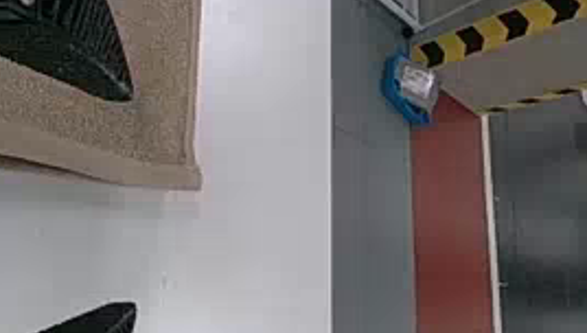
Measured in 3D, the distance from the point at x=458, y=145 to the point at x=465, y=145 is 0.1 m.
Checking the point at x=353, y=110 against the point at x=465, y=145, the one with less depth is the point at x=353, y=110.
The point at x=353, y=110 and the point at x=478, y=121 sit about 1.3 m from each other.
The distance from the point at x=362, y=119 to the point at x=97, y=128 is 1.7 m.
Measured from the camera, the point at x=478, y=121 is 2.8 m away.
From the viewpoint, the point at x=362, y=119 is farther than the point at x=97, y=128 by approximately 1.7 m.
